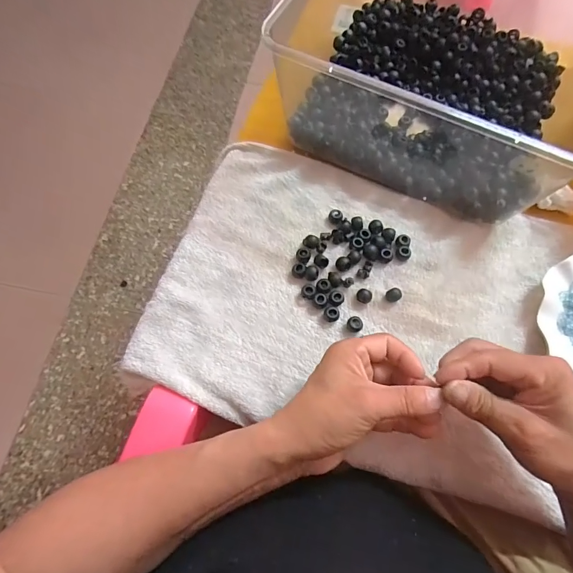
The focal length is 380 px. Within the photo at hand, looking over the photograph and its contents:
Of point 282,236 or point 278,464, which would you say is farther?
point 282,236

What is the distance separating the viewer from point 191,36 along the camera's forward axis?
1.291 meters

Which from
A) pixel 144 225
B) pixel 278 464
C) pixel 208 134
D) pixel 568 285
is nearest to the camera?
pixel 278 464

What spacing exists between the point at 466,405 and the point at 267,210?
0.272m

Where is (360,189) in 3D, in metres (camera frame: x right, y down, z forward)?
(0.085, -0.110, 0.427)

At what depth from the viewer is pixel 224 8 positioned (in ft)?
4.450

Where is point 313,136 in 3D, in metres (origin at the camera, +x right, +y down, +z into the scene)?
(0.029, -0.163, 0.408)

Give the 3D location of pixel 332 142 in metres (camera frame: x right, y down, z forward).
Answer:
(0.050, -0.155, 0.404)

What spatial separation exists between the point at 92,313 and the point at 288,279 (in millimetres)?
692

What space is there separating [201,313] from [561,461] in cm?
30.9

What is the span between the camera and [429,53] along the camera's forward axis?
0.471 m

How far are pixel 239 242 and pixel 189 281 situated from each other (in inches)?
2.63

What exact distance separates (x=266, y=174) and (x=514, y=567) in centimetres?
43.1

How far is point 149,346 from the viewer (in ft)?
1.190

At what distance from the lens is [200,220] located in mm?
414

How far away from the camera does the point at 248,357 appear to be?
1.186 feet

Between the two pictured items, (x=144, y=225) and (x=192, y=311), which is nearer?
(x=192, y=311)

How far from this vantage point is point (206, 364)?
358 mm

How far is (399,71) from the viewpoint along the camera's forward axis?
1.557 ft

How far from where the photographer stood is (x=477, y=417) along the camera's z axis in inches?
10.56

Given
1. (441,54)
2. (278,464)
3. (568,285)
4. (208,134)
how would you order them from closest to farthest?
(278,464), (568,285), (441,54), (208,134)

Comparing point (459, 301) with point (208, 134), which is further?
point (208, 134)

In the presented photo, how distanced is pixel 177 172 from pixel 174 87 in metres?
0.323
